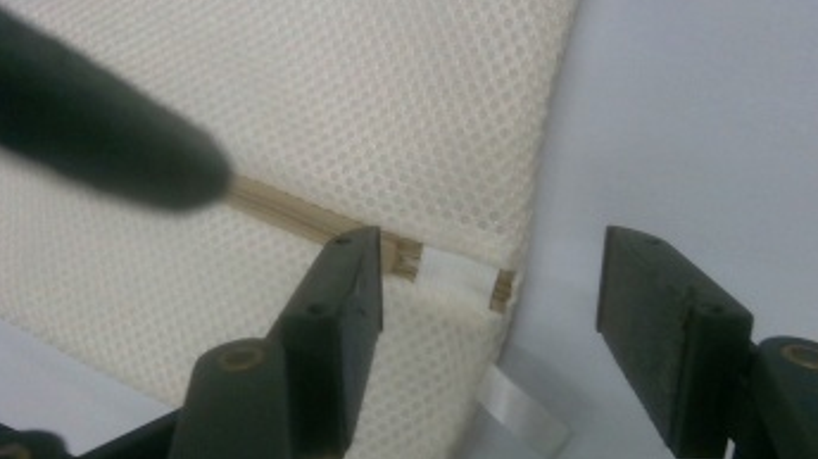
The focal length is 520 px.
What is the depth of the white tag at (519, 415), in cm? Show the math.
Real size: about 1.2 cm
Edge pixels: (509, 428), (534, 399)
Size in pixels = sqrt((534 - 509)^2 + (428 - 399)^2) = 38 px
Distance from the camera = focal length * real size / size in pixels = 520 * 1.2 / 38 = 16.4 cm
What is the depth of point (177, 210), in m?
0.17
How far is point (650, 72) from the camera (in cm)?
15.3
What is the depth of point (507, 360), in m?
0.16
